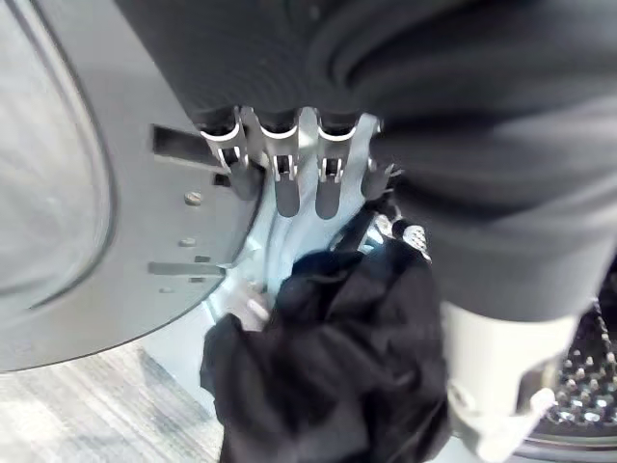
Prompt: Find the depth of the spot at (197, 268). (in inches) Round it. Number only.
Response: 8

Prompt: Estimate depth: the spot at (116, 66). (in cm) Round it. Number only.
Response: 11

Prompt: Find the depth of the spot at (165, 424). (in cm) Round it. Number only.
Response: 44

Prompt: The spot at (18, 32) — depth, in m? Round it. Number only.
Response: 0.10

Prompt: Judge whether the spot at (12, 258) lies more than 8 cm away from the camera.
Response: Yes.

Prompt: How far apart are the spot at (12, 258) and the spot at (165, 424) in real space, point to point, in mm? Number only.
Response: 373

